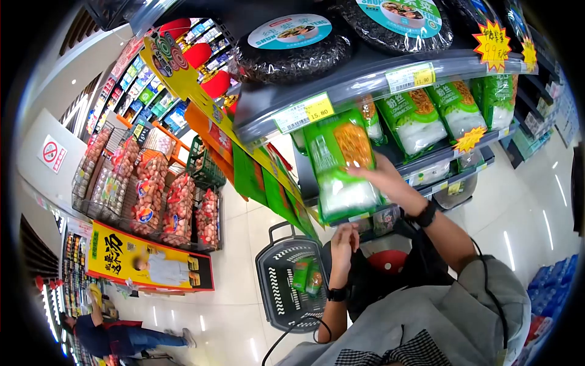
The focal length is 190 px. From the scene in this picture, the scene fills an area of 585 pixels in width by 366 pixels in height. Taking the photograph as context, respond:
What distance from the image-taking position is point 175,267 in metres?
1.141

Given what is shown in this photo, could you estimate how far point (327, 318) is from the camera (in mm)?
394

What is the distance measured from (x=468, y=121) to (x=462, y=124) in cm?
3.4

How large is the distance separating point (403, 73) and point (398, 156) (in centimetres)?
31.5

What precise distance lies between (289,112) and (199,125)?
4.96 inches

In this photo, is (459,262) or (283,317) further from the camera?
(283,317)

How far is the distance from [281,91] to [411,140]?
352mm

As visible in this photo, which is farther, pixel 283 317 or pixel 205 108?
pixel 283 317

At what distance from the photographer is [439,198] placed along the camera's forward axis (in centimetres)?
84.5

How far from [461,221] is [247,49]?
62.41 inches

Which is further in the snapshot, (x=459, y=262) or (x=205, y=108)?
(x=459, y=262)

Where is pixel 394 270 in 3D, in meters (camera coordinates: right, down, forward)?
(0.391, 0.342, 0.664)

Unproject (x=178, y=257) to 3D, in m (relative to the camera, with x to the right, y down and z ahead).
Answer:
(-1.006, 0.556, 1.214)

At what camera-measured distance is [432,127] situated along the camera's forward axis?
1.299ft

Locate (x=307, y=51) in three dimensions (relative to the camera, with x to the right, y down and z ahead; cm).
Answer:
(0.8, -18.9, 20.6)

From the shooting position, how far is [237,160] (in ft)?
0.842

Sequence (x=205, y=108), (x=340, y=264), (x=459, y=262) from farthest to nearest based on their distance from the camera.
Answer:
1. (x=340, y=264)
2. (x=459, y=262)
3. (x=205, y=108)

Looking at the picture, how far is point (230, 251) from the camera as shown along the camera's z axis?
5.071 ft

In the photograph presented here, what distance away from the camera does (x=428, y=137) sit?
40.2 cm

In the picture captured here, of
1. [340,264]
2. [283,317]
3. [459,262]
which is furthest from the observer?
[283,317]

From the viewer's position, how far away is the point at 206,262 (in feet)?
5.002

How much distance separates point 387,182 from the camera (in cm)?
31.8

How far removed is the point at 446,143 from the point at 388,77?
346mm
